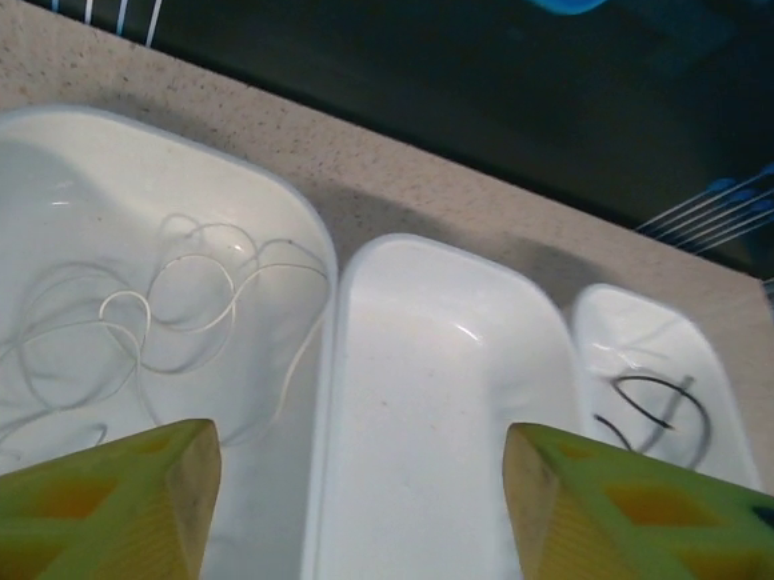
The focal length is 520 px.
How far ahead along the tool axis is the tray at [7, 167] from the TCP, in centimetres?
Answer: 14
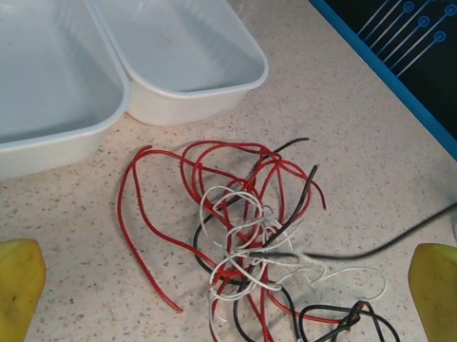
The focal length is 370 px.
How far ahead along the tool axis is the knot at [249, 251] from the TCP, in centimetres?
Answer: 16
